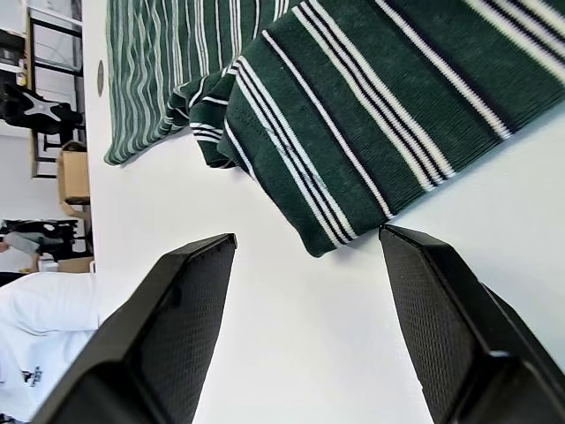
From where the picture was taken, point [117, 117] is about 36 centimeters away.
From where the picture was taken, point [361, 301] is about 12 centimeters away.
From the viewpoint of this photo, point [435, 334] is 6 centimeters away.
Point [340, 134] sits 11 centimeters from the camera.
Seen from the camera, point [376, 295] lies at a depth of 12 centimeters.
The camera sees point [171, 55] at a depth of 24 centimeters.
